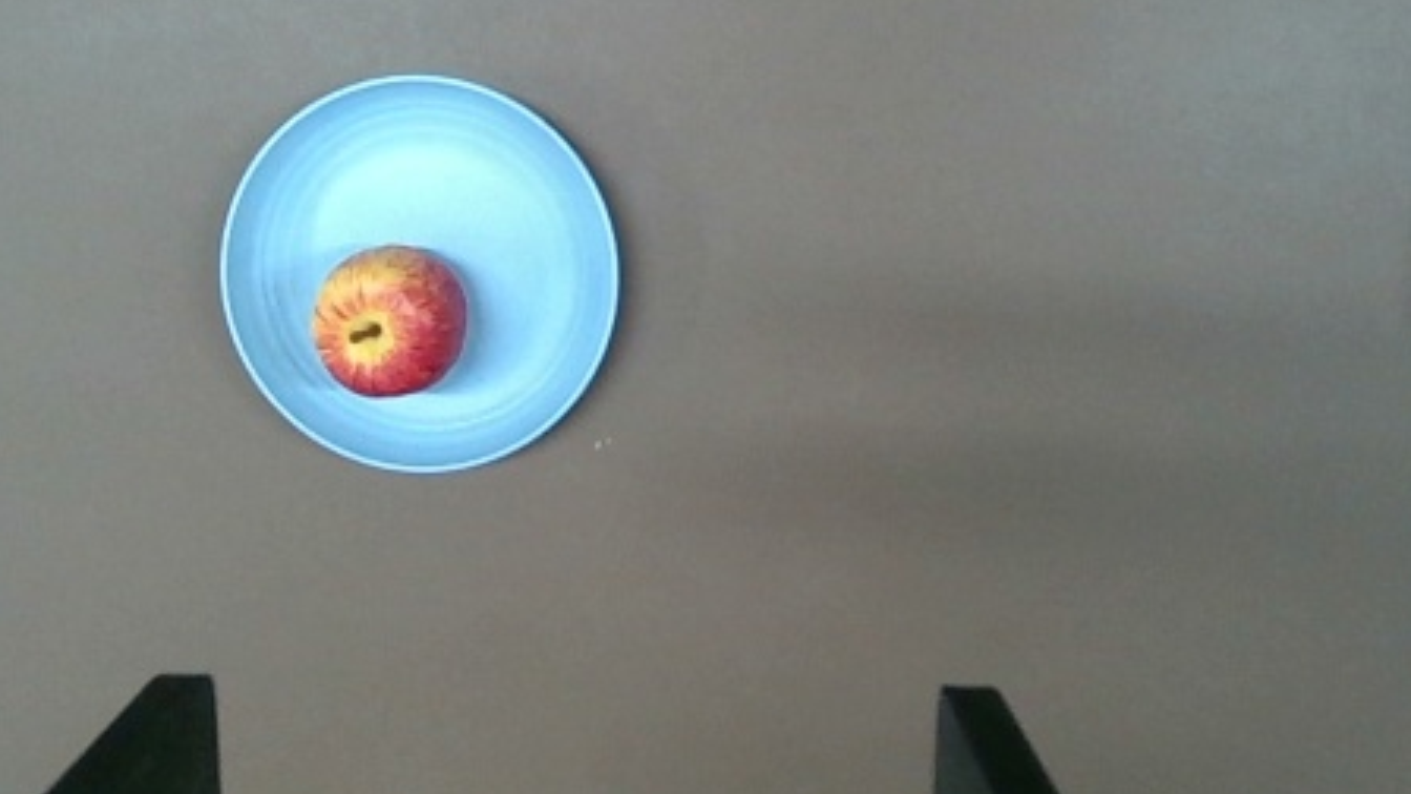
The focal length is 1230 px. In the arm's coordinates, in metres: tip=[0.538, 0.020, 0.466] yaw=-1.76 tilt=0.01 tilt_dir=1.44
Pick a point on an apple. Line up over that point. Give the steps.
Apple: pixel (388, 313)
Spot straight below the gripper: (648, 333)
Gap right in the picture ≈ -0.121 m
Gap up in the picture ≈ 0.019 m
Picture right, in the arm's axes = (cos(yaw), sin(yaw)) = (cos(-1.76), sin(-1.76)) = (-0.188, -0.982)
Picture up, in the arm's axes = (-sin(yaw), cos(yaw)) = (0.982, -0.188)
Move = gap right × picture right + gap up × picture up = -0.121 × (-0.188, -0.982) + 0.019 × (0.982, -0.188) = (0.041, 0.115) m
Target = tip + move = (0.538, 0.020) + (0.041, 0.115) = (0.579, 0.135) m
Length of the move = √(0.041² + 0.115²) = 0.122 m
Lined up before the move (within 0.02 m)? 0.122 ≥ 0.02, so no
